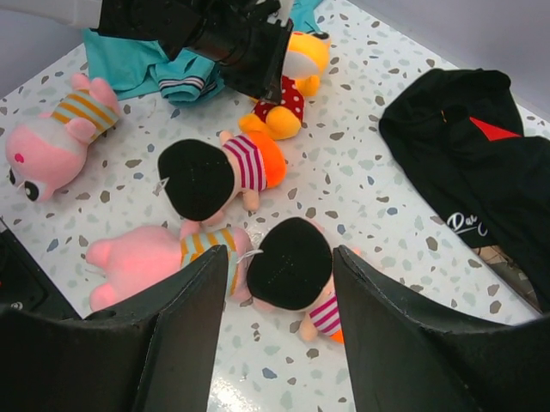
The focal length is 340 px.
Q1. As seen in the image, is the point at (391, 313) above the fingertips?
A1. No.

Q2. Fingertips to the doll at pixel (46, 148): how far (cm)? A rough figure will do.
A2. Estimated at 45 centimeters.

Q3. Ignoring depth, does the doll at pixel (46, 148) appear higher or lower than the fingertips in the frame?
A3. The doll at pixel (46, 148) is higher in the frame.

